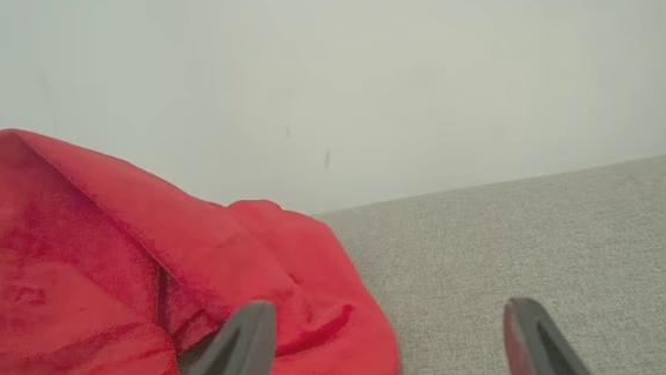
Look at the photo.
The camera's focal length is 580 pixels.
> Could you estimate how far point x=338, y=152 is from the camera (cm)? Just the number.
65
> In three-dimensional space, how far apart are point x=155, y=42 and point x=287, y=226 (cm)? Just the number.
35
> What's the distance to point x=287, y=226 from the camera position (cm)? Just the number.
37
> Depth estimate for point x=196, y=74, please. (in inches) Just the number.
25
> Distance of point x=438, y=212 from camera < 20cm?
no
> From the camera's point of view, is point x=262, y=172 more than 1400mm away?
no
